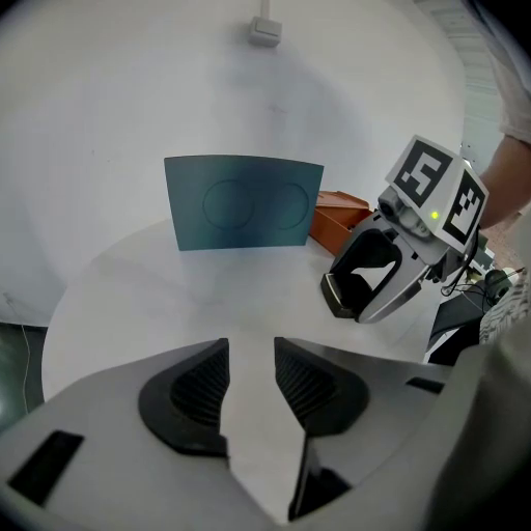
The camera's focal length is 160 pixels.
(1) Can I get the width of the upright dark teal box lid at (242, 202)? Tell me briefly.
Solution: Probably around 5.7 inches.
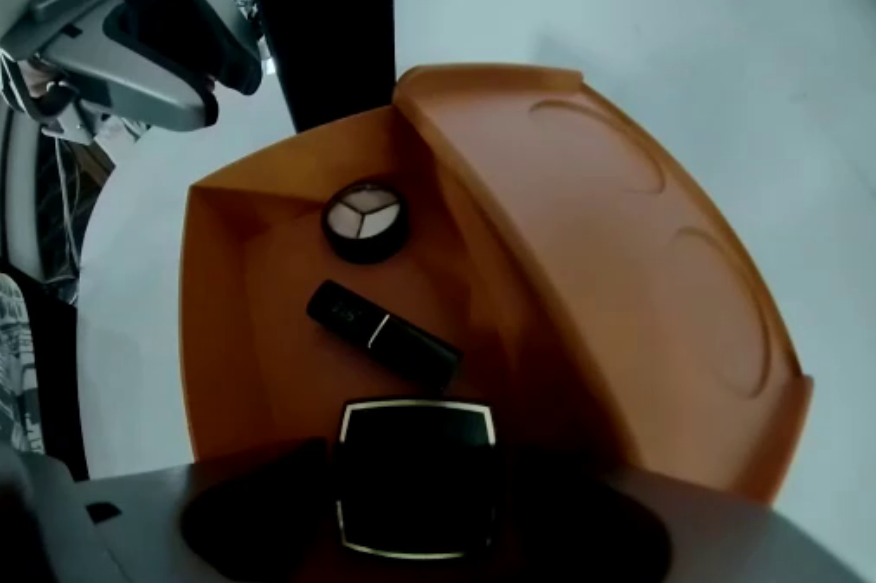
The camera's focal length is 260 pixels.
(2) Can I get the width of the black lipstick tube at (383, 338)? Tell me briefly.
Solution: Probably around 0.8 inches.
